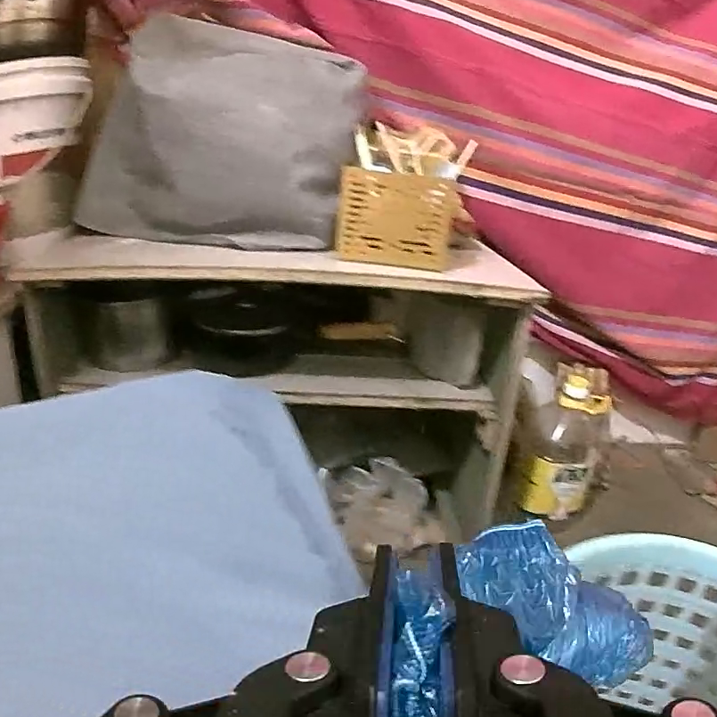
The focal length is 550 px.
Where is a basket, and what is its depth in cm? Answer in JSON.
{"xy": [395, 219], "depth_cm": 70.9}
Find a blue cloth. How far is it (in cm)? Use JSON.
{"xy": [35, 566], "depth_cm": 27.1}
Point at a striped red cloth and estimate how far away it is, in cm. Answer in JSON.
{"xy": [628, 30], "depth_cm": 89.9}
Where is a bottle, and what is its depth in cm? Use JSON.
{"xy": [574, 425], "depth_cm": 109.0}
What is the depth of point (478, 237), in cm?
107.8
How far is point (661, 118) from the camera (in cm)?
98.1
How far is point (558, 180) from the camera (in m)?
1.016
